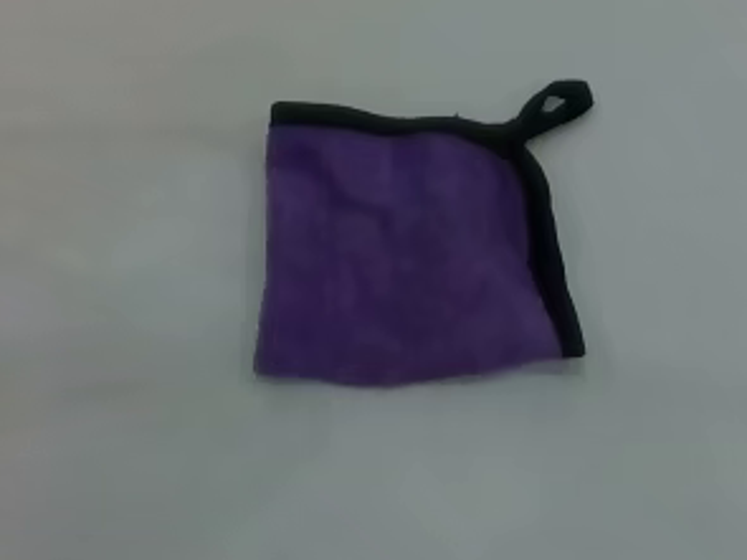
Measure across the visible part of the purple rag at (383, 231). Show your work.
True span ~ 10.6 cm
Endpoints: (270, 228), (556, 236)
Span in pixels = sqrt((556 - 270)**2 + (236 - 228)**2) = 286 px
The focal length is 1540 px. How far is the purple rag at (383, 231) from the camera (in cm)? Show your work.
Depth = focal length * true span / span in pixels = 1540 * 10.6 / 286 = 57.1 cm
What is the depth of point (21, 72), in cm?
61.8
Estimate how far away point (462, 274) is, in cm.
56.0
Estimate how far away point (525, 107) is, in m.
0.611
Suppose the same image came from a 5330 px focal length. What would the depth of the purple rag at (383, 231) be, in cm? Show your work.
Depth = focal length * true span / span in pixels = 5330 * 10.6 / 286 = 197.5 cm
